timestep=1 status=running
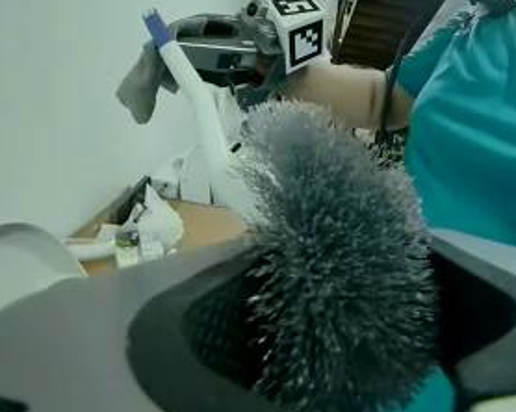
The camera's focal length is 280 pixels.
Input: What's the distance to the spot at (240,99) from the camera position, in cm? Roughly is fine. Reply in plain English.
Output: The spot at (240,99) lies at roughly 35 cm from the camera.
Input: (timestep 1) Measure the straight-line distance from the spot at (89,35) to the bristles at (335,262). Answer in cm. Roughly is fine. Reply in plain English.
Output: The distance separating the spot at (89,35) and the bristles at (335,262) is roughly 101 cm.
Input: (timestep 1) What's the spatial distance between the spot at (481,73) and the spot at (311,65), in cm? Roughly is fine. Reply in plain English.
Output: The spot at (481,73) and the spot at (311,65) sit about 23 cm from each other.
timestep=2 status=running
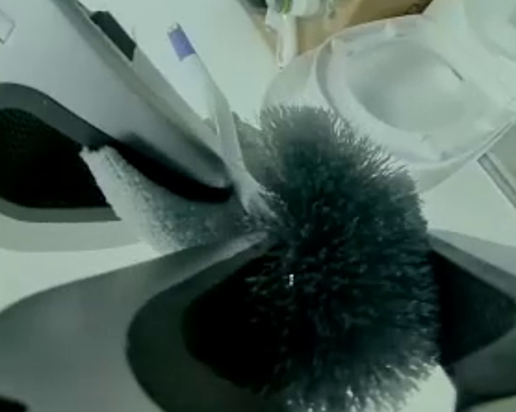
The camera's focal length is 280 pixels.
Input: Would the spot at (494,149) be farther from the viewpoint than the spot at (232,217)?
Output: yes
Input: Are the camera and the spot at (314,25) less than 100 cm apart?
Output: yes
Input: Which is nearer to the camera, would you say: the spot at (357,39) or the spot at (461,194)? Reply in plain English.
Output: Checking the spot at (357,39) against the spot at (461,194), the one with less depth is the spot at (357,39).
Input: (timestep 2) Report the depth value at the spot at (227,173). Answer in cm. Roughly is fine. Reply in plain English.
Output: Along the camera's viewing axis, the spot at (227,173) is 11 cm out.
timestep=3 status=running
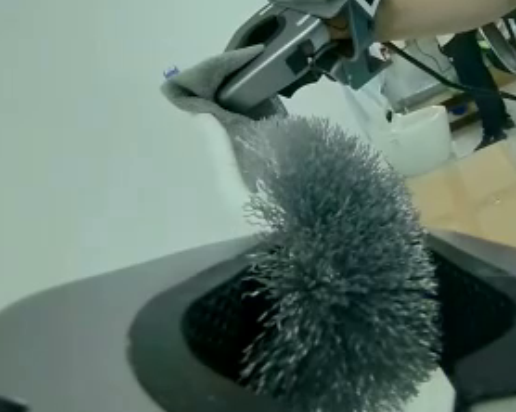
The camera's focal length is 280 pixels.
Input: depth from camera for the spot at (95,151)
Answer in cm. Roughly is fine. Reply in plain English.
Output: The distance between the lens and the spot at (95,151) is 64 cm.
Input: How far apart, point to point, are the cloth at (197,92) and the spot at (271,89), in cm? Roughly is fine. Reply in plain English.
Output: distance from the cloth at (197,92) to the spot at (271,89) is roughly 6 cm
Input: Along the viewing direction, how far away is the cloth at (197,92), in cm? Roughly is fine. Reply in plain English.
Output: The distance between the lens and the cloth at (197,92) is 20 cm.
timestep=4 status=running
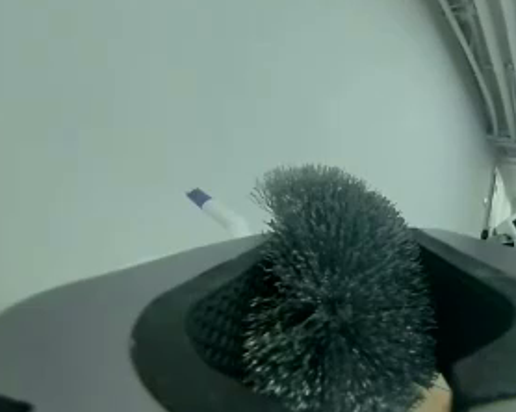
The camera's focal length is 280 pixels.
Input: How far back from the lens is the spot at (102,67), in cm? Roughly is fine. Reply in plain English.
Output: The camera sees the spot at (102,67) at a depth of 55 cm.
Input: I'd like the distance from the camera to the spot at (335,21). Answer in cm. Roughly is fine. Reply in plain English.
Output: Relative to the camera, the spot at (335,21) sits at a depth of 84 cm.
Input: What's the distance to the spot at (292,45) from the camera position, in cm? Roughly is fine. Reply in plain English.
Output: The z-distance from the camera to the spot at (292,45) is 78 cm.
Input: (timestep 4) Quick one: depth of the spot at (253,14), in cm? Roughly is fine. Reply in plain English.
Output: Seen from the camera, the spot at (253,14) lies at a depth of 68 cm.
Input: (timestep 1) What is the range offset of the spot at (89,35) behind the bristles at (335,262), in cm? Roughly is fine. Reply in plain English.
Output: Taking the bristles at (335,262) as the reference, the spot at (89,35) is farther away by 67 cm.
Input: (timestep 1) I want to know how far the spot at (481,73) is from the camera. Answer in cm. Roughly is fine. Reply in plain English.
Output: The distance from the camera to the spot at (481,73) is 20 cm.
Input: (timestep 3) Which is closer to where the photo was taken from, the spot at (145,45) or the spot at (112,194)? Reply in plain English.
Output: Weighing the spot at (145,45) against the spot at (112,194) for camera distance, the nearer is the spot at (112,194).
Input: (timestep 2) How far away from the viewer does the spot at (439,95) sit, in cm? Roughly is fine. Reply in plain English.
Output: From where the picture was taken, the spot at (439,95) is about 50 cm away.
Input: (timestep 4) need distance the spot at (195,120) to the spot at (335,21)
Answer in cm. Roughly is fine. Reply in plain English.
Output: The Euclidean distance from the spot at (195,120) to the spot at (335,21) measures 63 cm.
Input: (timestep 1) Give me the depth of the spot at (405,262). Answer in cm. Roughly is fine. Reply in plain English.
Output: The camera is separated from the spot at (405,262) by 9 cm.
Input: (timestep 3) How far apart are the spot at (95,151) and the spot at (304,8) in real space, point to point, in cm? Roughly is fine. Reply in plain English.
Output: A string stretched from the spot at (95,151) to the spot at (304,8) would measure 60 cm.
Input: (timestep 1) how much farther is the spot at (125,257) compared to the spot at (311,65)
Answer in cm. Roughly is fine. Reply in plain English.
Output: How much farther the spot at (125,257) is than the spot at (311,65) from the camera: 41 cm.
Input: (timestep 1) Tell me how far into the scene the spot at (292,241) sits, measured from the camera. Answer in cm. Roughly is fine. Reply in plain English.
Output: From the look of it, the spot at (292,241) is 10 cm from the camera.
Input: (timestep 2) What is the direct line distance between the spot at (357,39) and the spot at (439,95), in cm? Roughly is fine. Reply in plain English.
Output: A string stretched from the spot at (357,39) to the spot at (439,95) would measure 24 cm.
